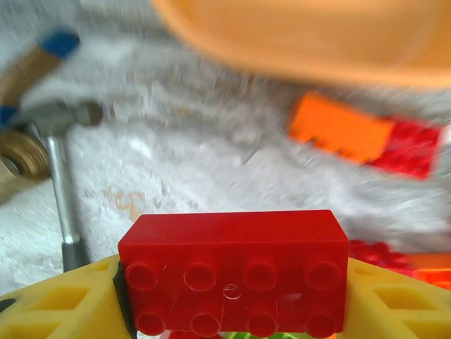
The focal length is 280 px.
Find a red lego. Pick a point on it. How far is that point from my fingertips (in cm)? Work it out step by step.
Where the fingertips would meet: pixel (232, 274), depth ≈ 9.3 cm
Red lego: pixel (258, 273), depth ≈ 7.1 cm
Forward = object depth - fingertip depth = 7.1 - 9.3 = -2.2 cm
Right of the fingertips ≈ 0.6 cm
Down from the fingertips ≈ -0.8 cm
Straight-line distance = √(forward² + right² + down²) = √((-2.2)² + 0.6² + (-0.8)²) = 2.4 cm
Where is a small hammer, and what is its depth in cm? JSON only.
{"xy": [52, 119], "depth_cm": 16.4}
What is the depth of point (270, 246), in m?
0.071
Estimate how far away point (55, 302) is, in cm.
6.8
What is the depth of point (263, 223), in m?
0.080
